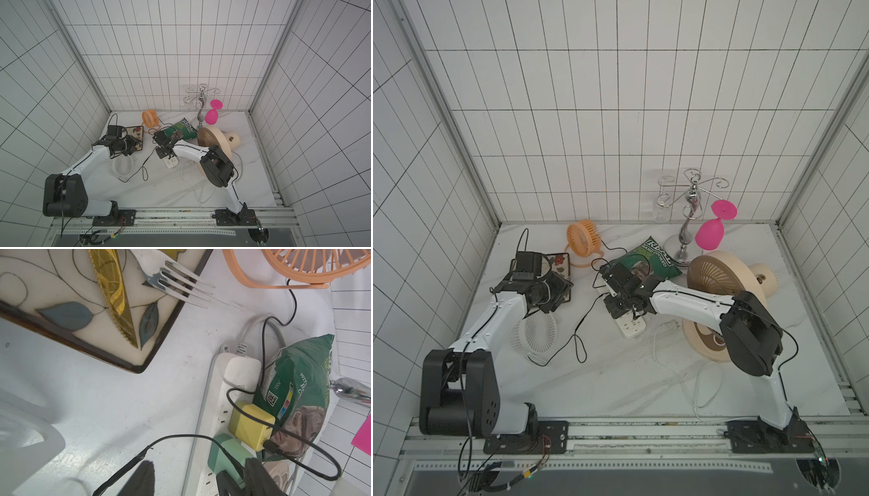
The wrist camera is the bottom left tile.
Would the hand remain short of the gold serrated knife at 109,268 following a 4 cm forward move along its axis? yes
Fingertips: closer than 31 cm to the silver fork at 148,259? yes
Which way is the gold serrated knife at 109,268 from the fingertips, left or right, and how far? 5.3 cm to the left
